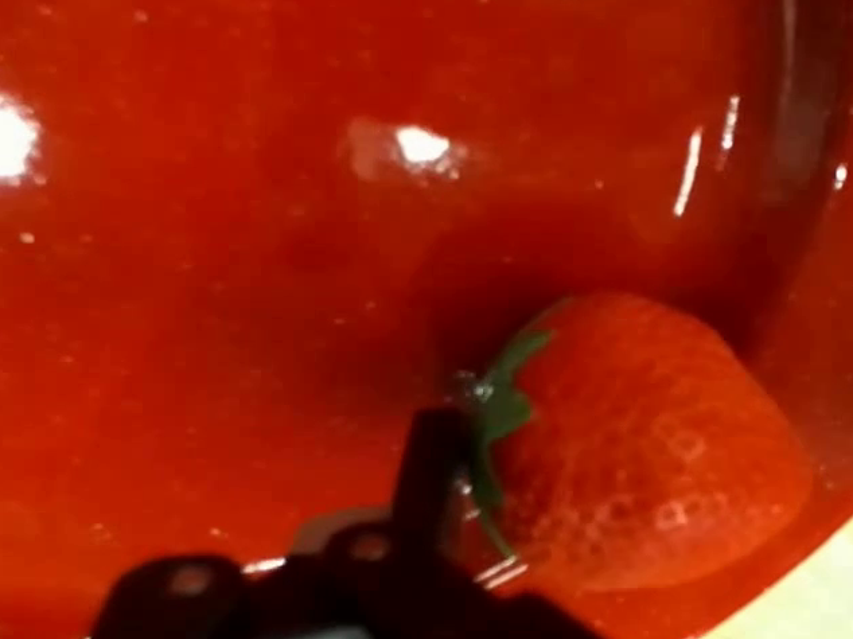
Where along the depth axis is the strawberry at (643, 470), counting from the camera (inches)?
5 in
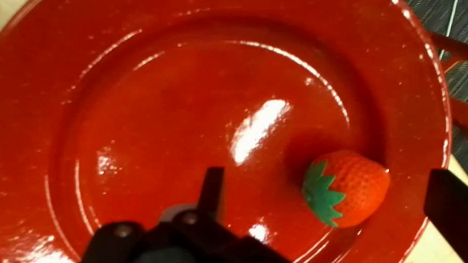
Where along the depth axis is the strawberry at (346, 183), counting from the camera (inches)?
8 in
